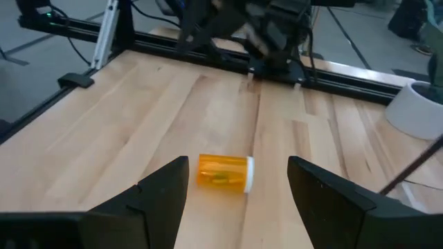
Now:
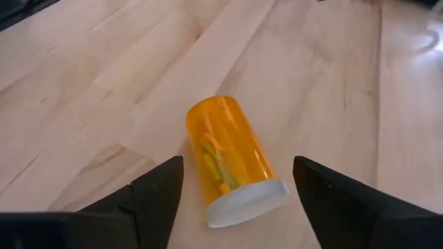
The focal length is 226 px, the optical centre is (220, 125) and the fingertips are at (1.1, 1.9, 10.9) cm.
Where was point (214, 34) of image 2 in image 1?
[138, 138]
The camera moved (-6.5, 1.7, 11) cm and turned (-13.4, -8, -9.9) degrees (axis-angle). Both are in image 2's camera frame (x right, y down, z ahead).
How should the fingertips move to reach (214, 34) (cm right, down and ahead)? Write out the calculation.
Same point in image 1: (138, 138)
Lens distortion: small
With the camera's turn undone = (138, 138) rotated by (13.4, 8, 9.9) degrees = (174, 74)
Shift in x = 174 - 214 = -40 px
Pixels from centre = 174 - 220 = -46 px
Depth = (focal length · move right - pixels from centre · move ahead) / shift = (226 · (-6.5) - (-46) · 11) / (-40) = (-1469 - (-506)) / (-40) = -963 / (-40) = 24.1 cm
Right of the camera = (x - centre x) · depth / focal length = (214 - 220) · 24.1 / 226 = -0.6 cm
Down from the camera = (y - centre y) · depth / focal length = (34 - 125) · 24.1 / 226 = -9.7 cm
Offset = (right, down, depth) - fingertips = (-0.6, -9.7, 24.1) - (1.1, 1.9, 10.9) = (-1.7, -11.6, 13.2) cm
Between the fingers? no
